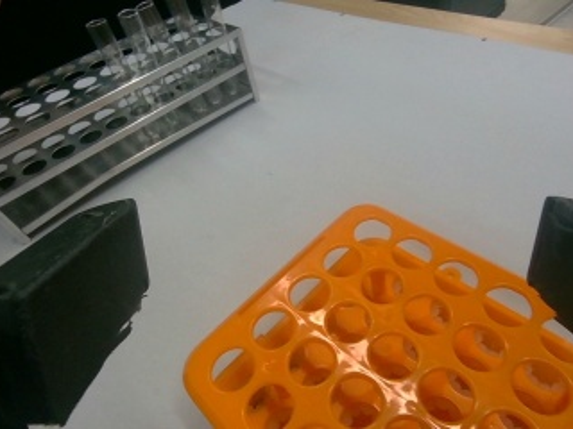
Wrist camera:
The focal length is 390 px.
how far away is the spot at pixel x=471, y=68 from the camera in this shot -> Roughly 36.6 centimeters.
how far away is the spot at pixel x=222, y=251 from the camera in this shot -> Roughly 26.5 centimeters.
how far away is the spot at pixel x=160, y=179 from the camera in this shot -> Roughly 33.5 centimeters.
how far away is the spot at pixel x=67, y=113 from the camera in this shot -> Roughly 29.3 centimeters.
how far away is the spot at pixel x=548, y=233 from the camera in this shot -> Roughly 7.5 centimeters.
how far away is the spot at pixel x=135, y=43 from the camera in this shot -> Roughly 32.4 centimeters.
